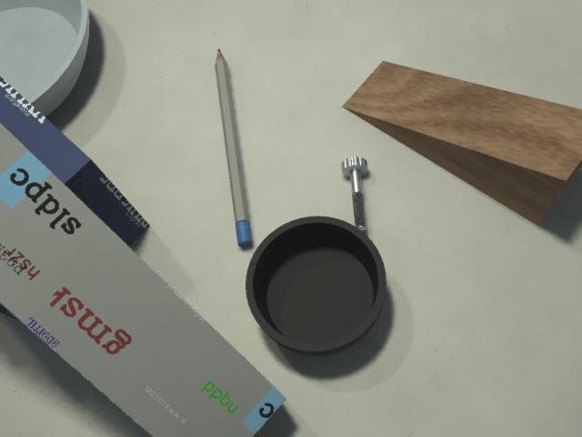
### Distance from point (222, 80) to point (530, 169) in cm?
About 19cm

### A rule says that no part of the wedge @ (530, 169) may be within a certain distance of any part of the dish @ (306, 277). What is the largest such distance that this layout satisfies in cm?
About 6cm

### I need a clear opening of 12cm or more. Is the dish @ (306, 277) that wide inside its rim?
Nope

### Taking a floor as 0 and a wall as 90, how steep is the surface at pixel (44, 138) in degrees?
About 0°

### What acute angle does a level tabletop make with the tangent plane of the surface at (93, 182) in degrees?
About 90°

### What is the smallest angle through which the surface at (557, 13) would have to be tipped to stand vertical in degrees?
About 90°

